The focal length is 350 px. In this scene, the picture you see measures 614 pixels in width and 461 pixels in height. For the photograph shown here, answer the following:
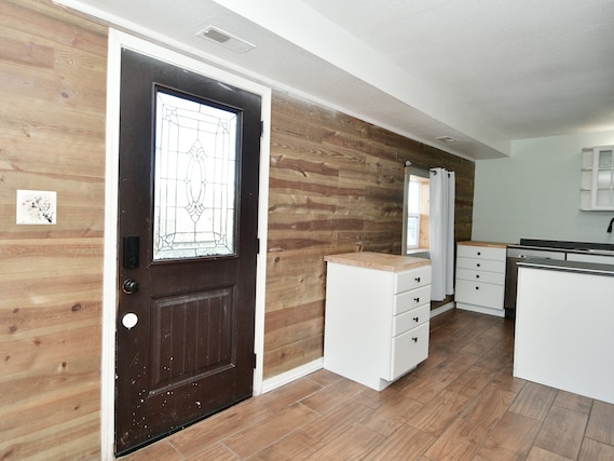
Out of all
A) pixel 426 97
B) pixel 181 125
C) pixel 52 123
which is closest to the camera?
pixel 52 123

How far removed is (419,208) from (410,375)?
233 centimetres

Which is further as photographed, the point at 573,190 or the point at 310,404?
the point at 573,190

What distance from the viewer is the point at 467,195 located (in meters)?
5.56

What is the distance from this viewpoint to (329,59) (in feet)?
7.15

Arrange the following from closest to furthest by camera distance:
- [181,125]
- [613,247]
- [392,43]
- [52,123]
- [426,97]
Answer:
[52,123] → [181,125] → [392,43] → [426,97] → [613,247]

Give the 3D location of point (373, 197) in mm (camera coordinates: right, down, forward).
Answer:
(683, -343, 3625)

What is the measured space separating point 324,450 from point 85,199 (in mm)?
1844

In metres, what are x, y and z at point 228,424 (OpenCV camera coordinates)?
(-0.49, 1.21, 2.17)

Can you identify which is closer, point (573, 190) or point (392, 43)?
point (392, 43)

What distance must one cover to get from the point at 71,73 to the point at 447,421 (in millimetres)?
2899

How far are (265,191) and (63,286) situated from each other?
1339mm

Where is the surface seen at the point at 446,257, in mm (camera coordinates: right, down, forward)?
(1779, 345, 4559)

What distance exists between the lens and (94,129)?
5.55ft

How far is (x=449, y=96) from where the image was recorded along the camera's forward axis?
350 cm

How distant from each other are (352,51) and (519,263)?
87.9 inches

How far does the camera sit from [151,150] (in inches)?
74.2

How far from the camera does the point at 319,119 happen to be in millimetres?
2932

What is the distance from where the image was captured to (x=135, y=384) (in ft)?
6.19

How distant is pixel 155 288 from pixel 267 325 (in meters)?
0.92

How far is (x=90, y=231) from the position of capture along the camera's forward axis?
1.70m

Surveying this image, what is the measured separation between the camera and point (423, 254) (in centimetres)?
450
